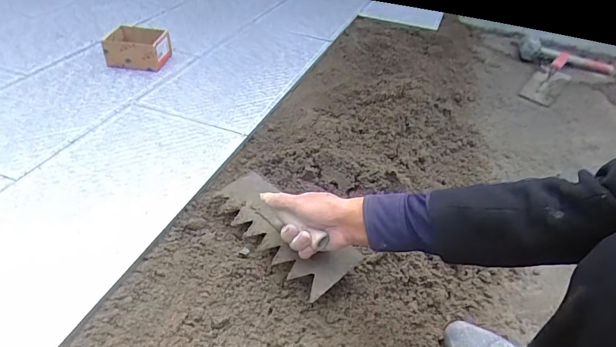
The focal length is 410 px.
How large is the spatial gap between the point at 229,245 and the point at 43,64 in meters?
0.78

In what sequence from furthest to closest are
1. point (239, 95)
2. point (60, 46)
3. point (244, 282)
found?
point (60, 46), point (239, 95), point (244, 282)

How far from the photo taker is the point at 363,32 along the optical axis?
1.39 m

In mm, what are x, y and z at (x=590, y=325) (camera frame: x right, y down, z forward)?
(209, 112, 296)

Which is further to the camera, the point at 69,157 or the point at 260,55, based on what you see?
the point at 260,55

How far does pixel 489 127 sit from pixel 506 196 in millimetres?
835

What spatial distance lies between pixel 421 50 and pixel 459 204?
1076mm

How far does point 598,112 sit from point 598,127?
0.319ft

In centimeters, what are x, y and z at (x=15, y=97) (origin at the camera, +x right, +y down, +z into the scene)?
(-66.2, -17.1, 94.3)

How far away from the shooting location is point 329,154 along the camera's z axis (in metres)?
0.83

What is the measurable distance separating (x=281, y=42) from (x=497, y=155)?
689 mm

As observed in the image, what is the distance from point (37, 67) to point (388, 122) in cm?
89.1

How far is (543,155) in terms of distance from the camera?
3.617ft

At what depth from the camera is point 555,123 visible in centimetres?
123.2

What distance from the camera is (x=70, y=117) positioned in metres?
0.90

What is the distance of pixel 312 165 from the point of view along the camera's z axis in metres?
0.83

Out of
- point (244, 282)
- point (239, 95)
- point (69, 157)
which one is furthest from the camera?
point (239, 95)

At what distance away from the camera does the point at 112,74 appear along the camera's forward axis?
3.421ft

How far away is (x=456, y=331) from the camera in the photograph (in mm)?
657

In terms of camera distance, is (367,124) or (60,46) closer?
(367,124)

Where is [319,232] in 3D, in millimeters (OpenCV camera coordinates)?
(16, 82, 558)

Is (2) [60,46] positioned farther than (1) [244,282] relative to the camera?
Yes

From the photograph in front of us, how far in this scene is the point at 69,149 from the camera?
32.32 inches
